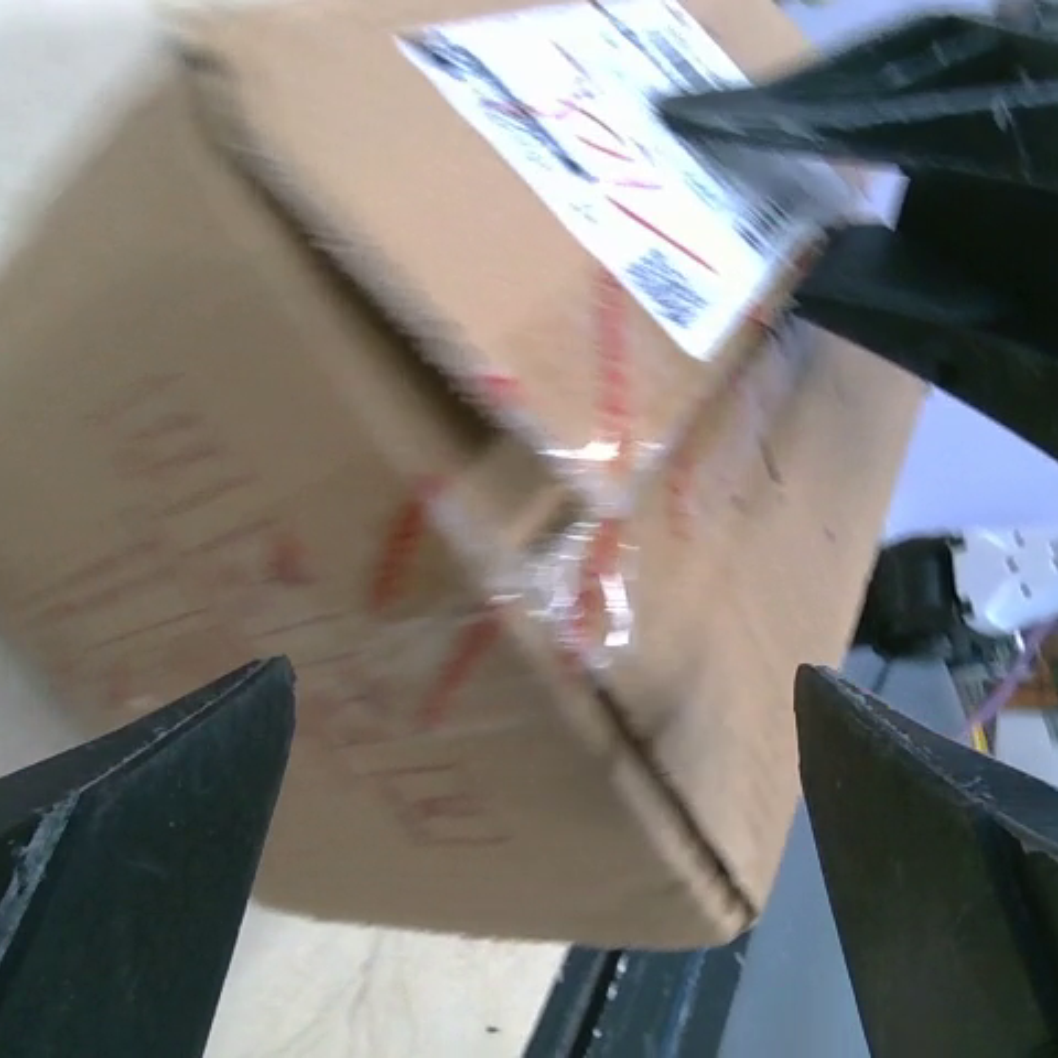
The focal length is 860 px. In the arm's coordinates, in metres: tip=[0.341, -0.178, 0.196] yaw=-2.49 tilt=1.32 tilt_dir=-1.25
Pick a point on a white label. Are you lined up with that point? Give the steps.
White label: pixel (560, 87)
Spot straight below the gripper: (513, 681)
Error right in the picture ≈ -0.002 m
Error up in the picture ≈ 0.125 m
Picture right, in the arm's axes = (cos(yaw), sin(yaw)) = (cos(-2.49), sin(-2.49)) = (-0.795, -0.606)
Picture up, in the arm's axes = (-sin(yaw), cos(yaw)) = (0.606, -0.795)
Move = error right × picture right + error up × picture up = -0.002 × (-0.795, -0.606) + 0.125 × (0.606, -0.795) = (0.077, -0.098) m
Target = tip + move = (0.341, -0.178) + (0.077, -0.098) = (0.418, -0.276) m
Length of the move = √(0.077² + (-0.098)²) = 0.125 m
Lined up (within 0.02 m)? 0.125 ≥ 0.02, so no
